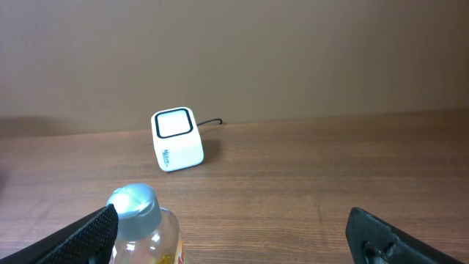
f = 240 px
the bottle lateral offset from jaws: 5.5 cm left
up-down alignment to the bottle, tool frame: 5.9 cm down
